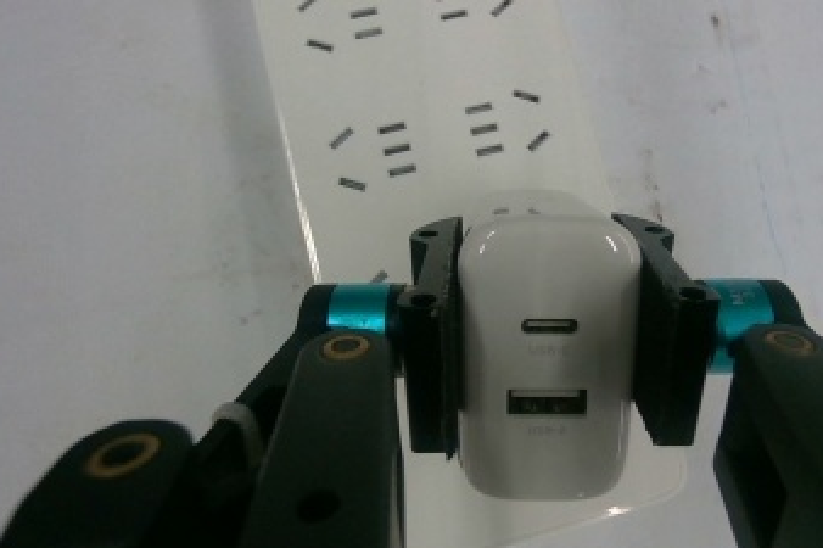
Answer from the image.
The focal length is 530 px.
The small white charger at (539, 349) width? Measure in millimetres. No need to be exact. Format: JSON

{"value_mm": 30}

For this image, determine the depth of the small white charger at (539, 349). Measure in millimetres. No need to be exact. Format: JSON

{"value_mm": 95}

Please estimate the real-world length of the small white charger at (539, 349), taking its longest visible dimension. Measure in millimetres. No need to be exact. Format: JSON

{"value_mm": 54}

